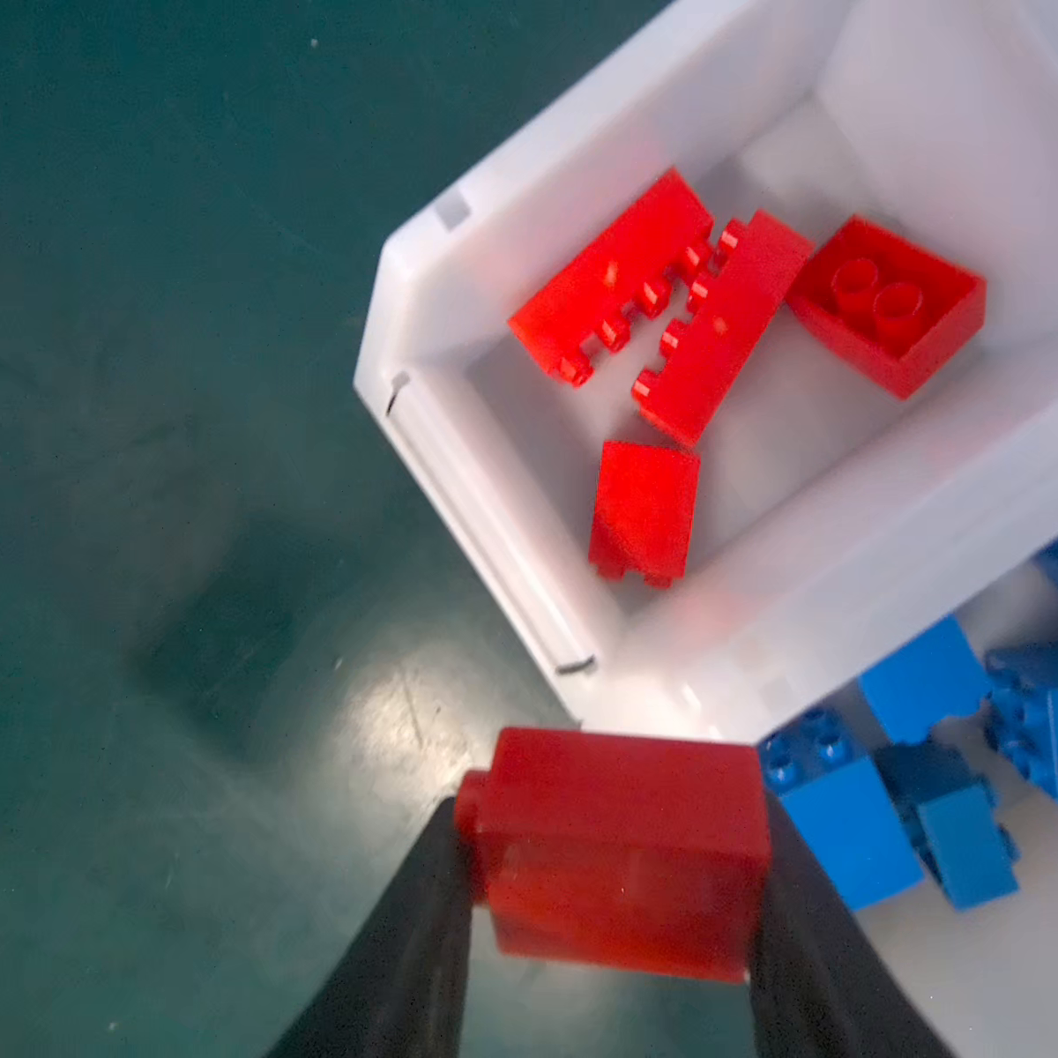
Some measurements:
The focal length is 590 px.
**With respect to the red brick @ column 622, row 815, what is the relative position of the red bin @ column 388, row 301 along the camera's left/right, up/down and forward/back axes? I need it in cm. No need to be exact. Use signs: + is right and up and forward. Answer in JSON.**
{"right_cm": -5, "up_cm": 9, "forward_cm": 7}

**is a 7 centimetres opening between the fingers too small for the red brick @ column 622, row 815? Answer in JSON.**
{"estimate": false}

